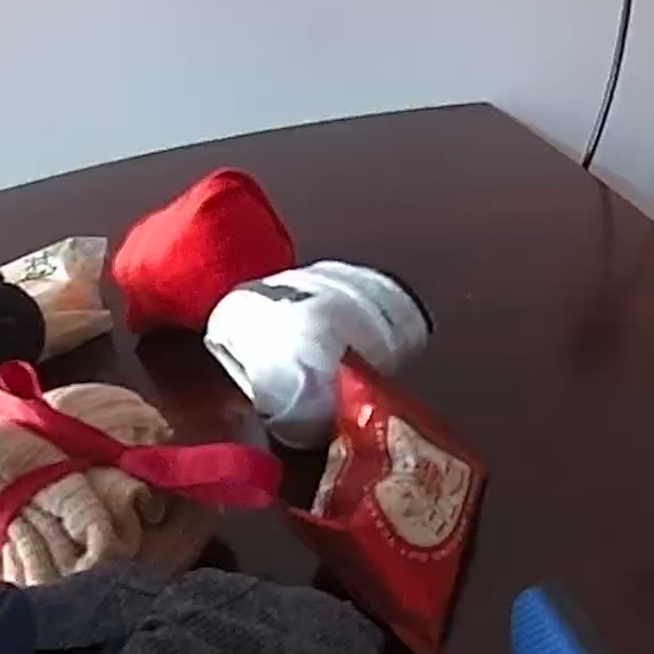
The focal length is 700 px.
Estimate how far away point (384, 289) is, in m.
0.229
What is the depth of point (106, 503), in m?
0.172
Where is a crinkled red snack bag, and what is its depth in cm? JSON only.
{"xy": [388, 521], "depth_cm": 16.6}
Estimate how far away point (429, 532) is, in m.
0.172
